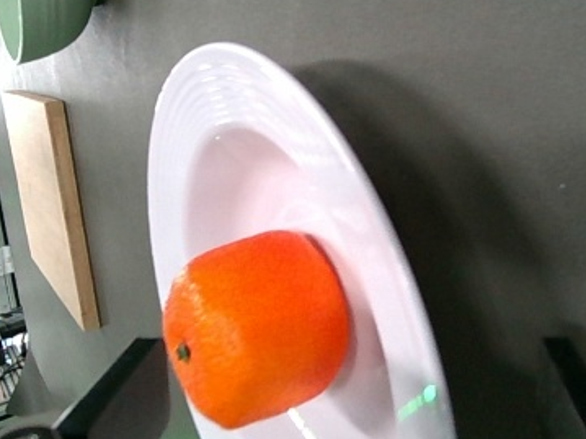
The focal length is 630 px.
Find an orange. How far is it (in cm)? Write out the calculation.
Location: (255, 312)
Endpoints: (227, 246), (286, 408)
Apparent size = √((286 - 227)² + (408 - 246)²) = 172 px
Actual size ≈ 6.0 cm
Depth = focal length · actual size / apparent size = 630 · 6.0 / 172 = 22.0 cm
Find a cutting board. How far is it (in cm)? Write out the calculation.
Location: (38, 124)
Endpoints: (32, 94), (70, 313)
Apparent size = √((70 - 32)² + (313 - 94)²) = 222 px
Actual size ≈ 24.5 cm
Depth = focal length · actual size / apparent size = 630 · 24.5 / 222 = 69.5 cm
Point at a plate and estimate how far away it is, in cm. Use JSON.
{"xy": [248, 157], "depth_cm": 25.2}
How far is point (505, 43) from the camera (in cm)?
16.3
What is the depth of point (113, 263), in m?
0.557
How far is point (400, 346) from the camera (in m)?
0.152
